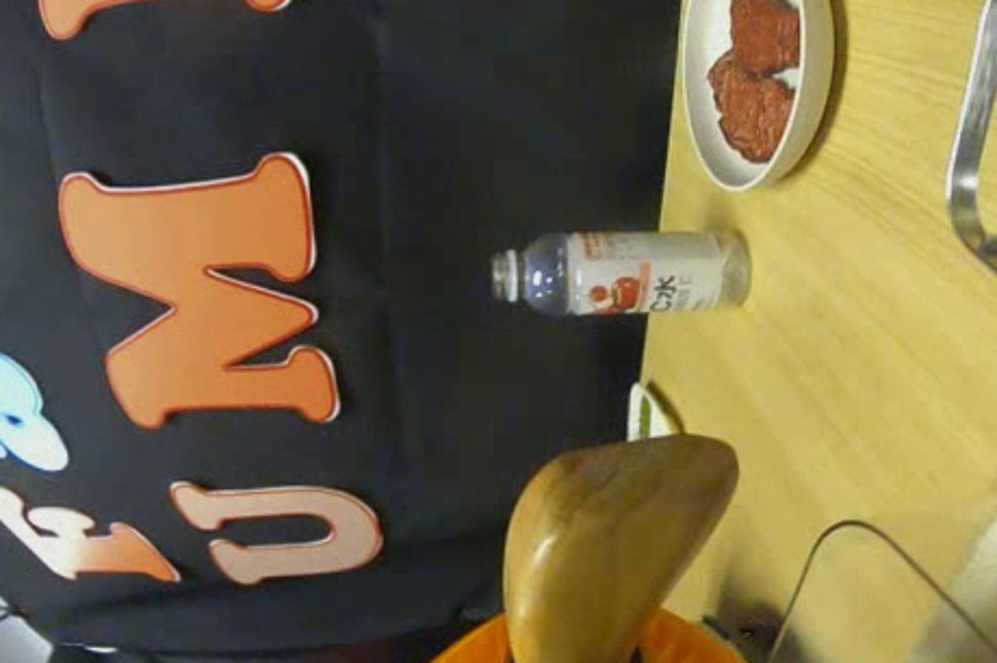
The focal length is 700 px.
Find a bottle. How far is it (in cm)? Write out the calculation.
Pixel: (577, 271)
Endpoints: (490, 274), (746, 274)
Size in the image = 746 - 490 = 256 px
Physical size ≈ 18.8 cm
Depth = focal length · physical size / size in the image = 700 · 18.8 / 256 = 51.4 cm
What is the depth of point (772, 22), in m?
0.40
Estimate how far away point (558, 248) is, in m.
0.49
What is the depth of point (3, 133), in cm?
57.4
